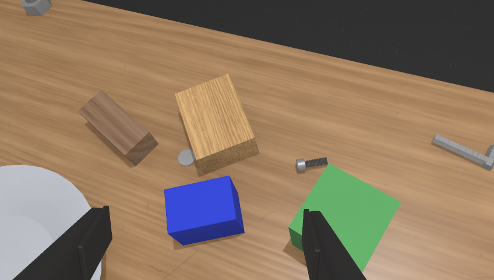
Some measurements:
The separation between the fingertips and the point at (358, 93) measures 349mm.
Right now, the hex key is 339mm from the gripper tips.
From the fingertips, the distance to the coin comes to 315mm.
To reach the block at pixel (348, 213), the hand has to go right.
